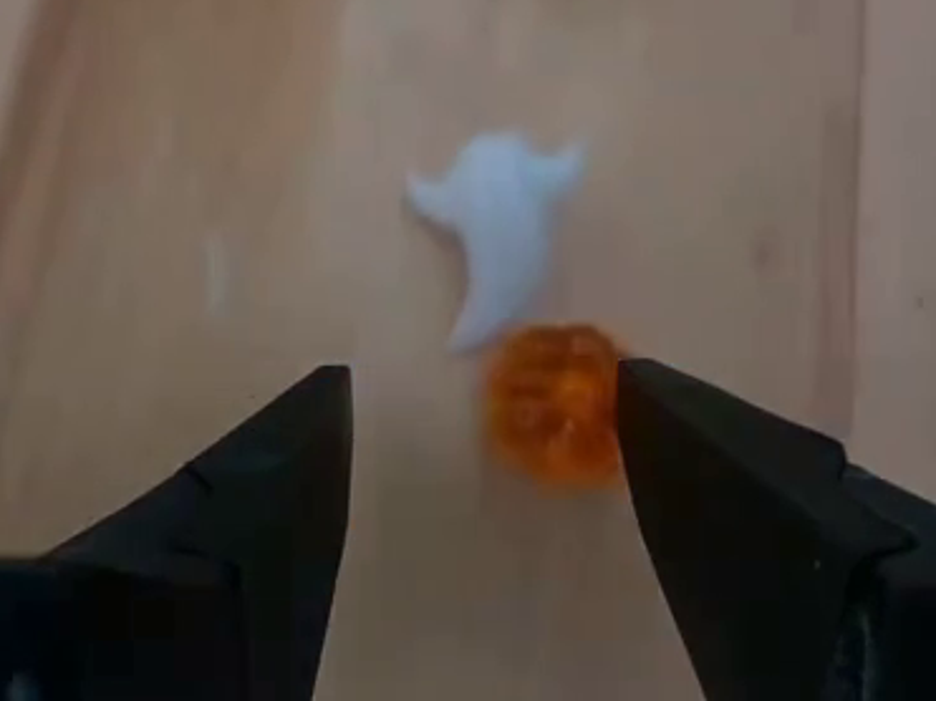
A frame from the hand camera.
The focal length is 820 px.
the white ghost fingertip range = 2.7 cm
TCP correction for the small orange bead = right: 0.9 cm and down: 0.4 cm
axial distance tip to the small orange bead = 0.6 cm
